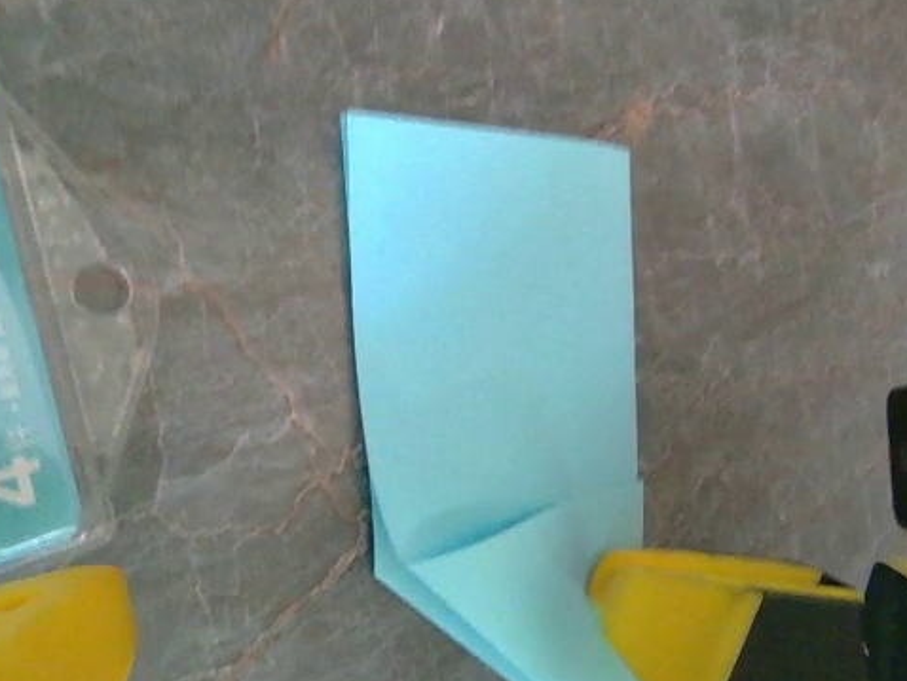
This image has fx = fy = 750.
The forward offset of the paper at (488, 236) from the gripper's fingertips along the gripper's axis is 111 mm.
In the gripper's frame, the paper at (488, 236) sits relative to its pointing line, up or down, at 10 mm up.
